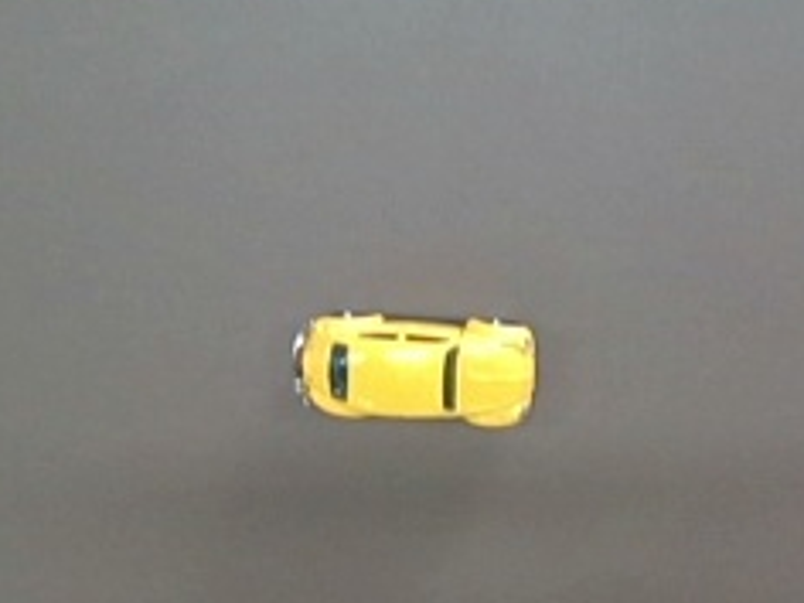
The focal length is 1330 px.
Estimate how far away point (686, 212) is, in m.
0.598
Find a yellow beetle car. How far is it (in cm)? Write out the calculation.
Position in the image: (403, 369)
Edges: (296, 363), (531, 376)
Span in the image = √((531 − 296)² + (376 − 363)²) = 235 px
Actual span ≈ 10.7 cm
Distance from the camera = focal length × actual span ÷ span in the image = 1330 × 10.7 ÷ 235 = 60.6 cm
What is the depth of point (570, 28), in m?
0.577
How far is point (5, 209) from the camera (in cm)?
59.3
